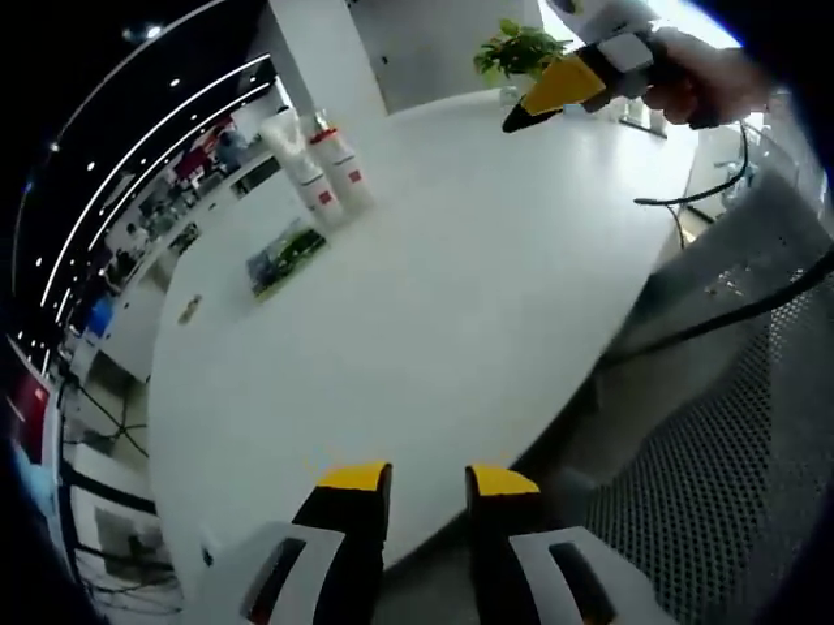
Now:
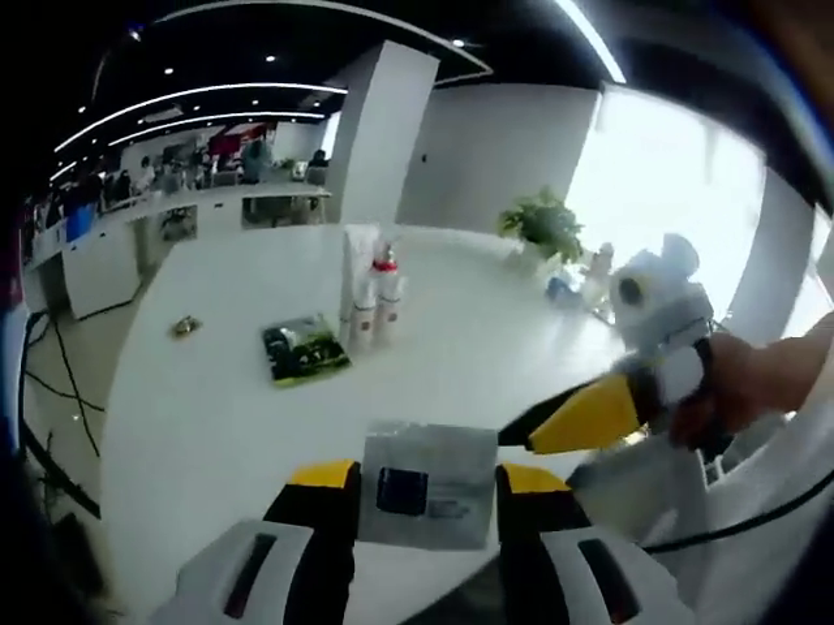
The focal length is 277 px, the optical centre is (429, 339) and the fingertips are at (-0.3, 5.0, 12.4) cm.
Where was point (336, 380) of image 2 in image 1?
[318, 262]
